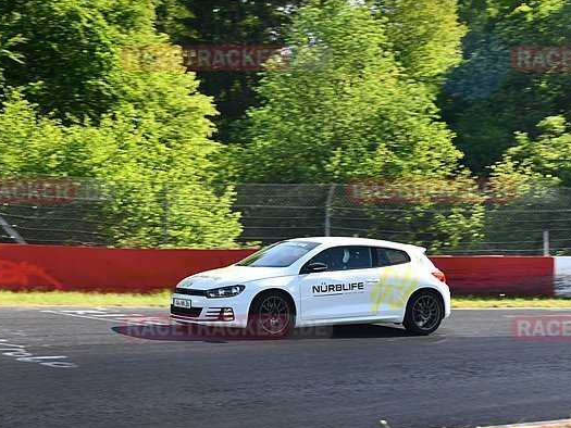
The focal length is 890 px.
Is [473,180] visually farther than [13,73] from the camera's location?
No

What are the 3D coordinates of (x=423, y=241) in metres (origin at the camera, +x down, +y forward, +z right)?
(0.69, 22.34, 3.41)

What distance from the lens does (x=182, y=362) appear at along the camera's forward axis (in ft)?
32.6

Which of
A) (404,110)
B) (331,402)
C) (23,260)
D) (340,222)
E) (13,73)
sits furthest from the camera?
(13,73)

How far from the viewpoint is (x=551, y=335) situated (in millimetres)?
13643

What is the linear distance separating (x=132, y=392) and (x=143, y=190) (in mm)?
11931

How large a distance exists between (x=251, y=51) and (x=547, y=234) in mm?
36746

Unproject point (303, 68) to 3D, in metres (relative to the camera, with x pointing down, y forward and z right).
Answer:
(-5.14, 31.72, 0.65)

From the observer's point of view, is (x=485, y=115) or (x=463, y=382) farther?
(x=485, y=115)

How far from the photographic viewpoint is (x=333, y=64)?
1255 inches

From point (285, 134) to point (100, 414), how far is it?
23009mm

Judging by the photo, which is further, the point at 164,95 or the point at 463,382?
the point at 164,95

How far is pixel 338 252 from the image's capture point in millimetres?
12799

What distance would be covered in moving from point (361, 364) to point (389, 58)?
82.8 ft

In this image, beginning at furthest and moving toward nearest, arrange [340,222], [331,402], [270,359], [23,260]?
[340,222] > [23,260] > [270,359] > [331,402]

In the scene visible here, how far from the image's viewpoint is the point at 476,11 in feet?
251

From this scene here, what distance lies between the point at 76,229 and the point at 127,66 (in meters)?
17.5

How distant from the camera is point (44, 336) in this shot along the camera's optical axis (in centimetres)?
1144

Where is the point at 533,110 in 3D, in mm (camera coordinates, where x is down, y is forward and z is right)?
(-5083, 44545, 12109)

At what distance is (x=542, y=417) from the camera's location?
8.04m

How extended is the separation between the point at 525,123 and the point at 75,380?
38994 mm

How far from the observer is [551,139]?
35.3 metres

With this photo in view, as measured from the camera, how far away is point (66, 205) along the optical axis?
767 inches
